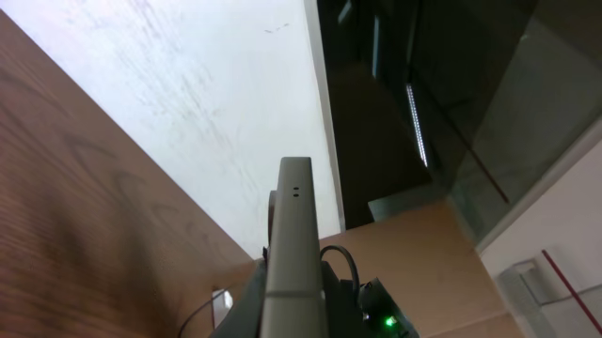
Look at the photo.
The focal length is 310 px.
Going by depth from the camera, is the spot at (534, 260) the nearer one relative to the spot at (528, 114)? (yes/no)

no

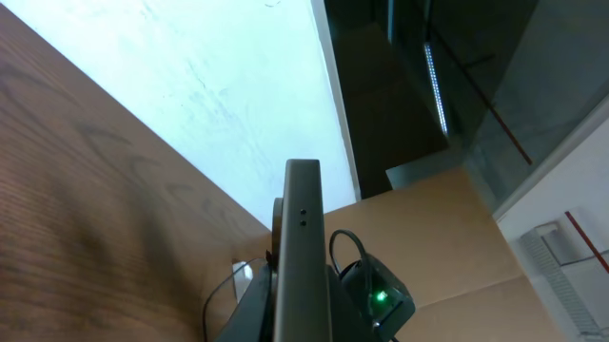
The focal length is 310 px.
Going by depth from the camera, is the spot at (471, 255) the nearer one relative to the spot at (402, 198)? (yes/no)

yes

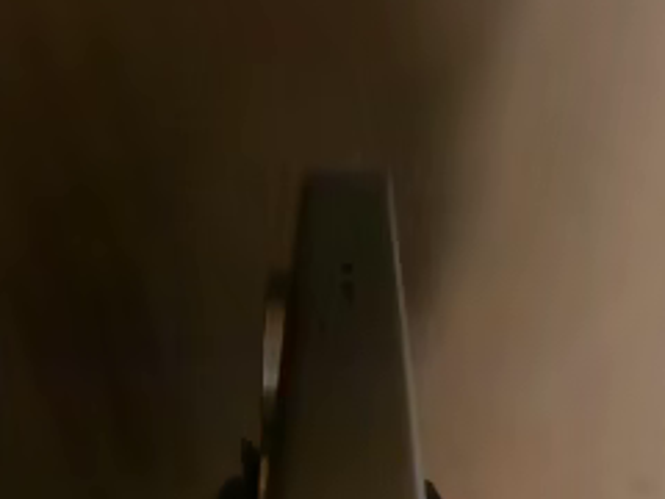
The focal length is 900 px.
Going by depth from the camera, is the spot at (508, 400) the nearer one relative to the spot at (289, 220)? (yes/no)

no

